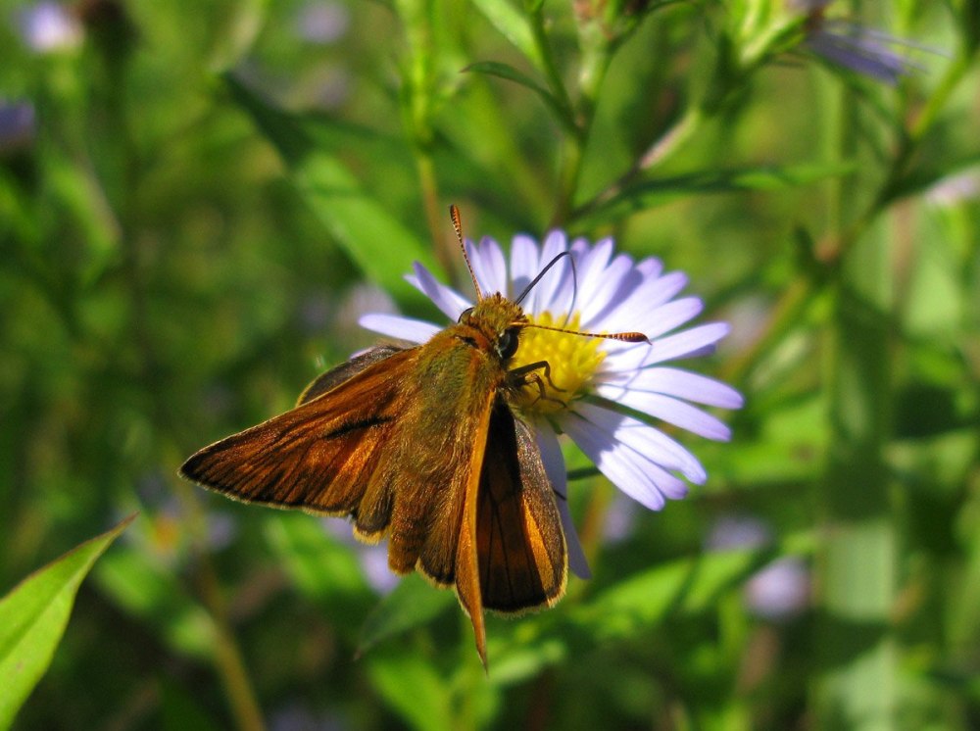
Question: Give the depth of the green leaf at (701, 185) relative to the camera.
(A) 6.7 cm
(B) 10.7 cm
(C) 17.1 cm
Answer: B

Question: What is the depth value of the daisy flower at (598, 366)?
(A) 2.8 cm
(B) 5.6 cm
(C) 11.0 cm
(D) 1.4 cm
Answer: C

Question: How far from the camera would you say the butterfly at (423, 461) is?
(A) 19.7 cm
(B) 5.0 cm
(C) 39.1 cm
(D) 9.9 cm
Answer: D

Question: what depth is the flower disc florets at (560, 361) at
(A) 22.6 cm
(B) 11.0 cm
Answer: B

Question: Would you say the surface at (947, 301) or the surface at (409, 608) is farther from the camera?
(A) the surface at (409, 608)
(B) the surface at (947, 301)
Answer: B

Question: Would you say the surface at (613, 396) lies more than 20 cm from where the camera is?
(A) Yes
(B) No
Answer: B

